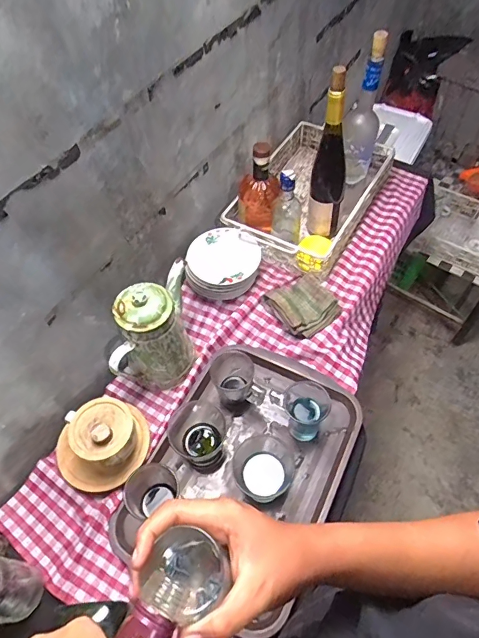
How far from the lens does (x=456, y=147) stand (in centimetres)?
158.5

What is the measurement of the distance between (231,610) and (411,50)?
184.5cm

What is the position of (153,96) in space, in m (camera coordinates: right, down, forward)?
(-0.129, -0.335, 0.640)

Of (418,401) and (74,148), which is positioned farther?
(418,401)

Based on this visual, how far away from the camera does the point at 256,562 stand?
0.295 m

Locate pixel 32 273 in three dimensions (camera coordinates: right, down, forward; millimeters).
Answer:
(-282, -62, 582)

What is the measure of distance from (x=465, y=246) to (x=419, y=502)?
0.848 metres

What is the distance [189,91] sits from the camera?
2.311 feet

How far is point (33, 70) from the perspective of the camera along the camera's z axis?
0.462m

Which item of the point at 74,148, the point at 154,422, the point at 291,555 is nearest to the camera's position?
the point at 291,555

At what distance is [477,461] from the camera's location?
1459 mm

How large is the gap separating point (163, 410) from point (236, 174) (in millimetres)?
541

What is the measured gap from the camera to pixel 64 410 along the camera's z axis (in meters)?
0.766

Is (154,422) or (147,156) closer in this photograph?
(147,156)

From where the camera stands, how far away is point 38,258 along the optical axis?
0.577 metres

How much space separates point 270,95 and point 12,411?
2.685 feet

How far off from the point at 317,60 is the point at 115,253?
769 mm

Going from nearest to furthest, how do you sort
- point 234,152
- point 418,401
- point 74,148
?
point 74,148, point 234,152, point 418,401

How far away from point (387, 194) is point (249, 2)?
525mm

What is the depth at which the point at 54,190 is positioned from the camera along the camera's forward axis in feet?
1.828

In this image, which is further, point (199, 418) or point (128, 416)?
point (199, 418)

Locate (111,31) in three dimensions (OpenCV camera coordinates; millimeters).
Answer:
(-158, -357, 528)

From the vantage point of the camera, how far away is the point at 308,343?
82.7cm
